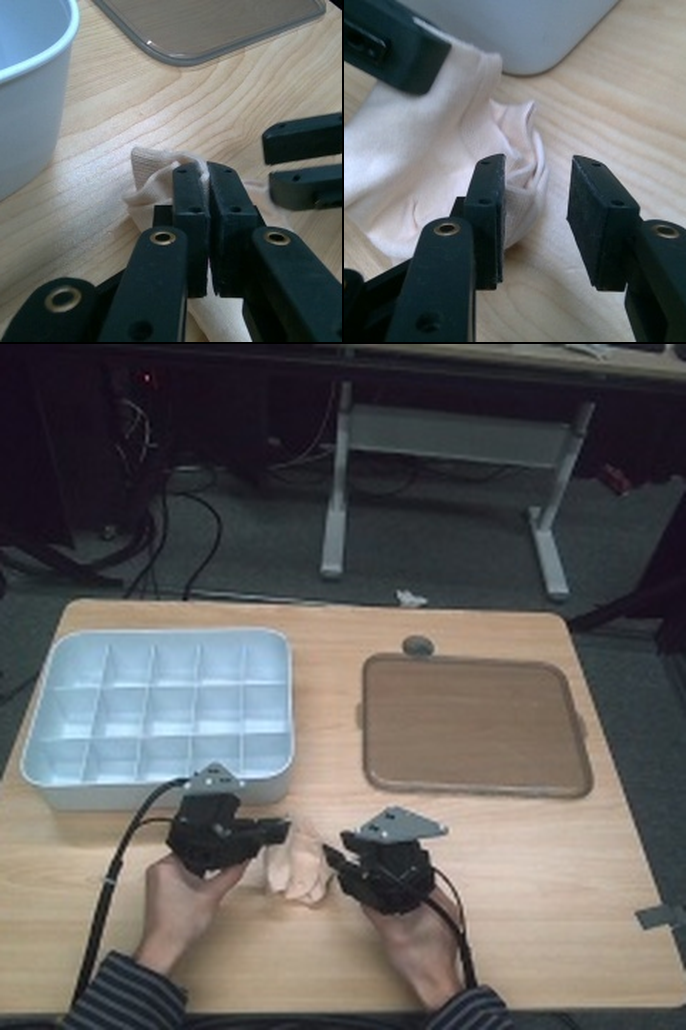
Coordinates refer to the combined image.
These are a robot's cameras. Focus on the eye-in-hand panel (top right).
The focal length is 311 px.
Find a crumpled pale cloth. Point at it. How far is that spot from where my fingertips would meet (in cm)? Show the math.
Where the fingertips would meet: pixel (537, 188), depth ≈ 11.2 cm
Crumpled pale cloth: pixel (426, 171), depth ≈ 11.1 cm
Forward = object depth − fingertip depth = 11.1 − 11.2 = -0.1 cm
Right of the fingertips ≈ -4.0 cm
Down from the fingertips ≈ -0.6 cm
Straight-line distance = √(forward² + right² + down²) = √((-0.1)² + (-4.0)² + (-0.6)²) = 4.0 cm
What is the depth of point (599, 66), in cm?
19.8
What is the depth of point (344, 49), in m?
0.102
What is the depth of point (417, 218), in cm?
11.1
